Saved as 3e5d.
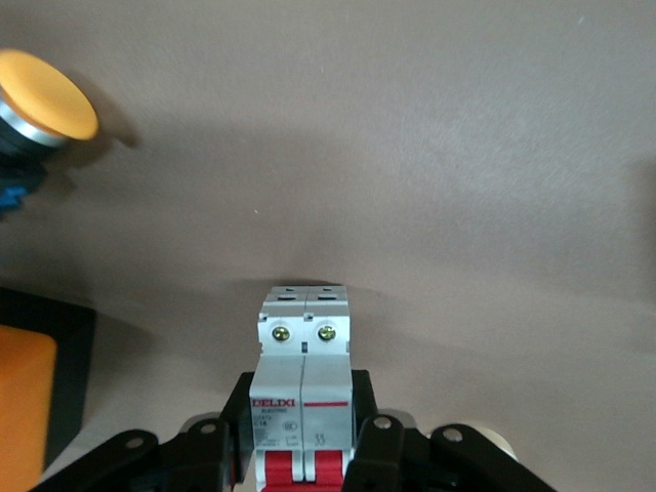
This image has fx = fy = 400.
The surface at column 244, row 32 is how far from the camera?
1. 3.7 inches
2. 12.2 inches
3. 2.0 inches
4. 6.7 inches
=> 4. 6.7 inches
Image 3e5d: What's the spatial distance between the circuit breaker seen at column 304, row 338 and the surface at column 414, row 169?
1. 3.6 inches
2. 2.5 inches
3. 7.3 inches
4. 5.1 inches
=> 1. 3.6 inches
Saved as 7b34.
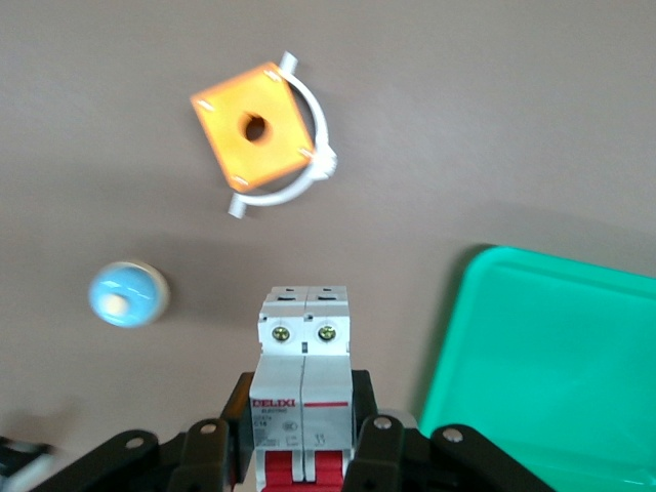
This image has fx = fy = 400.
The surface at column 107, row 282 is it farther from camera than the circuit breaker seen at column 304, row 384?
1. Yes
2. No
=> 1. Yes
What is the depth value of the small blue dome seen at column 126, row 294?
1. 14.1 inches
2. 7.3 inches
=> 1. 14.1 inches
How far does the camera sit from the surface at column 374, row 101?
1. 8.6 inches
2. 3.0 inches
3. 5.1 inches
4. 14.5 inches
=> 4. 14.5 inches
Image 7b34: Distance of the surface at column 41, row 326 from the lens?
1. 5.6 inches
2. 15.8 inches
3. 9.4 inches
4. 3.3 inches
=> 2. 15.8 inches
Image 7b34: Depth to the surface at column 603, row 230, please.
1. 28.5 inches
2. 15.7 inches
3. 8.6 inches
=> 2. 15.7 inches
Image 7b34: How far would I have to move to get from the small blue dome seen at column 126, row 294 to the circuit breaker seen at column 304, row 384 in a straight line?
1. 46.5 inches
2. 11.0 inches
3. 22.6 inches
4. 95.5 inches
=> 2. 11.0 inches
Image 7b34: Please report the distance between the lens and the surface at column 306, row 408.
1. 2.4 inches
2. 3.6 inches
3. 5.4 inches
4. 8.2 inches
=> 3. 5.4 inches
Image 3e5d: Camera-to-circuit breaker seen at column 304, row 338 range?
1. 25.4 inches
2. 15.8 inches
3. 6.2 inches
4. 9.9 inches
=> 3. 6.2 inches
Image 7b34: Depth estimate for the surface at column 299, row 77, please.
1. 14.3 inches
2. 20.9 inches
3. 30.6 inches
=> 1. 14.3 inches
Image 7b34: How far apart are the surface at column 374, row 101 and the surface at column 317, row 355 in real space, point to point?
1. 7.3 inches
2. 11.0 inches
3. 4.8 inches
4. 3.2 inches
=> 2. 11.0 inches
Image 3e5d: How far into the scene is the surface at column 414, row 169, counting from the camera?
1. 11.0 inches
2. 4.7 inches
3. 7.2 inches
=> 3. 7.2 inches
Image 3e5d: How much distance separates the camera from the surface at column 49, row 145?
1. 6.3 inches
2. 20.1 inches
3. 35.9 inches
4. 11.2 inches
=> 1. 6.3 inches
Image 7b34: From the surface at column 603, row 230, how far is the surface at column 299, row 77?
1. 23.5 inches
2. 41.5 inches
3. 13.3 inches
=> 3. 13.3 inches
